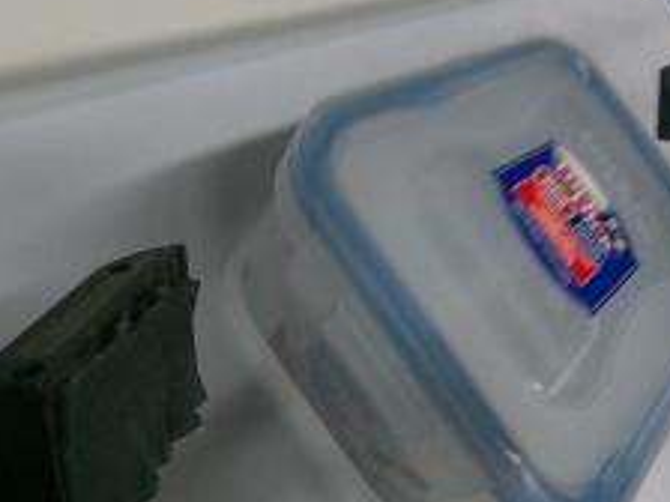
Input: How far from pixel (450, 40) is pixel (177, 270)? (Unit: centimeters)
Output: about 18.6 cm
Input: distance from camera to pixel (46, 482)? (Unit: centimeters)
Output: about 6.8 cm
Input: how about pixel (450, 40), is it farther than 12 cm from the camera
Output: yes
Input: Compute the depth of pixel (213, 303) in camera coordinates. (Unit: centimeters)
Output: about 14.8 cm
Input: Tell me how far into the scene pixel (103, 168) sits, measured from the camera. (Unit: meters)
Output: about 0.150 m
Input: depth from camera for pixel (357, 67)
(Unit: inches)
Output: about 8.4 in
